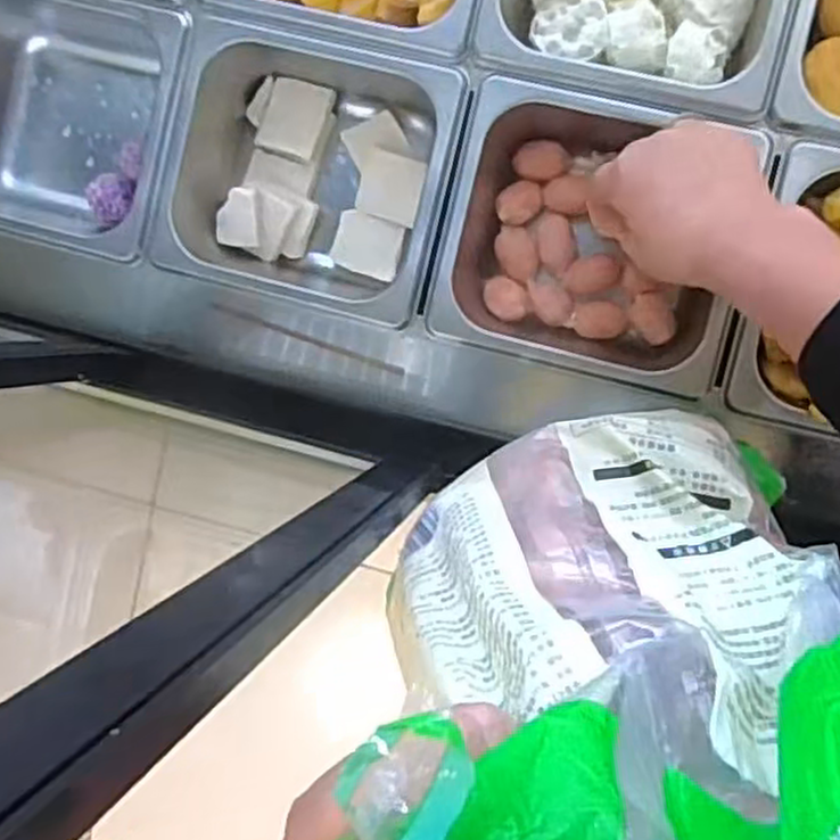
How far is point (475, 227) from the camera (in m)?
0.485
